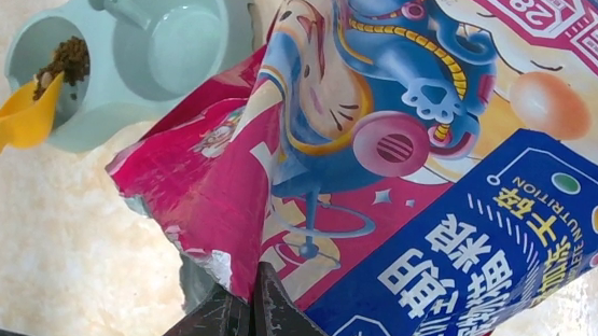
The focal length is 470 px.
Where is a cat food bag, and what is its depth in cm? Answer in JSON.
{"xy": [452, 147], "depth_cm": 19.2}
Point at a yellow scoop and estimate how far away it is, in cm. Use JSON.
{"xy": [19, 127], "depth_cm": 44.1}
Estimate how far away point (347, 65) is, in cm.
19.5
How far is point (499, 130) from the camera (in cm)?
19.8
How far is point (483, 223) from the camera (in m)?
0.182
